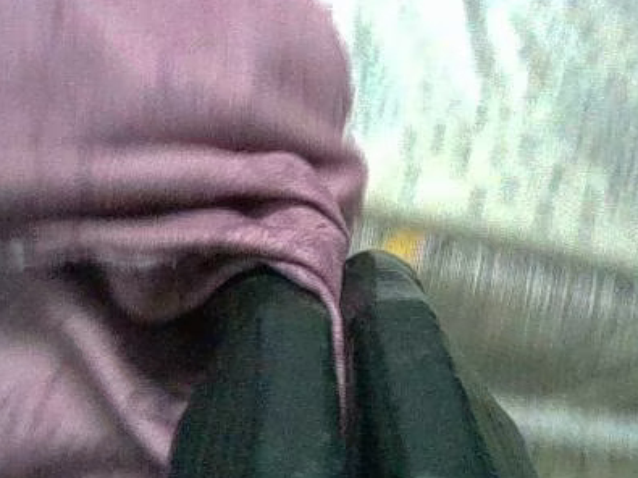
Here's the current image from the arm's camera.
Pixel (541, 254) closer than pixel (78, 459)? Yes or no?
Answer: No
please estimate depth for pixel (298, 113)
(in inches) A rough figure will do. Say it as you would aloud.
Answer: Four inches
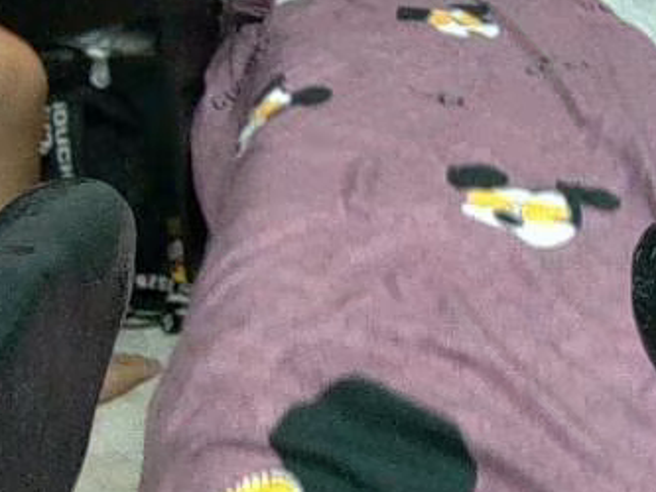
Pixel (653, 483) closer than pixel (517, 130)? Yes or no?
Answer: Yes
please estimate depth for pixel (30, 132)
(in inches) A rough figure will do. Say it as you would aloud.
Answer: Thirty-three inches
